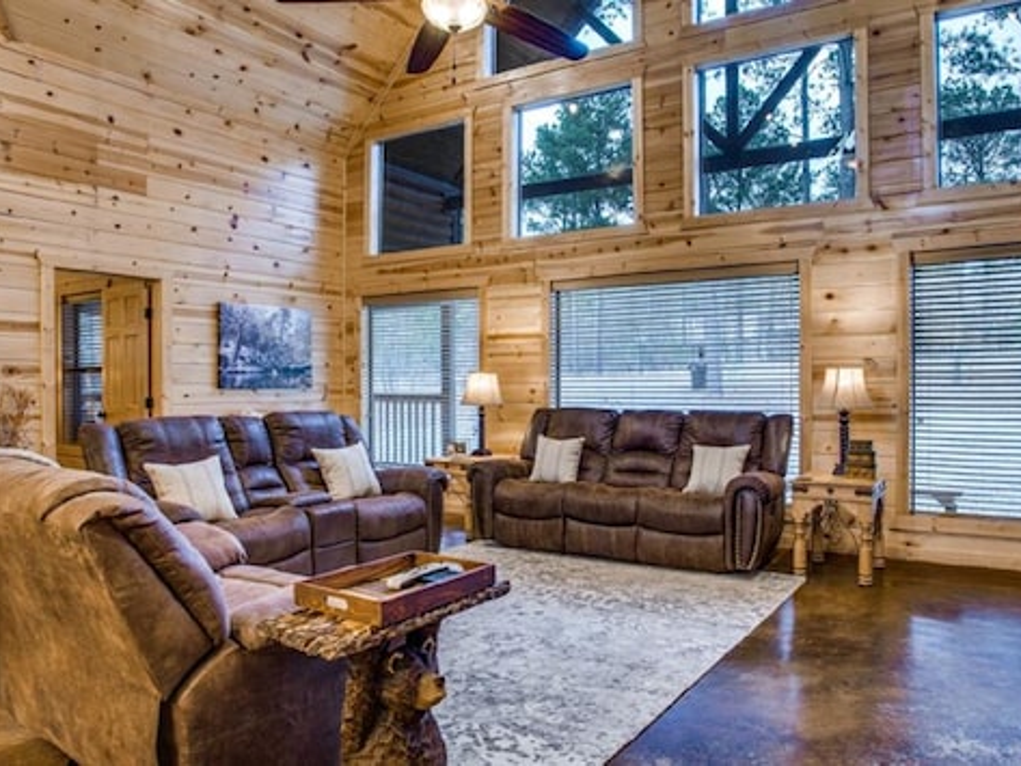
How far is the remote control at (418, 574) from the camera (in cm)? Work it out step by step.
Edge pixels: (383, 584), (461, 565)
Real size across the view ≈ 22.0 cm
Size in the image = √((461 − 383)² + (584 − 565)²) = 80 px
Focal length ≈ 780 px
Depth = focal length × real size / size in the image = 780 × 22.0 / 80 = 214.5 cm
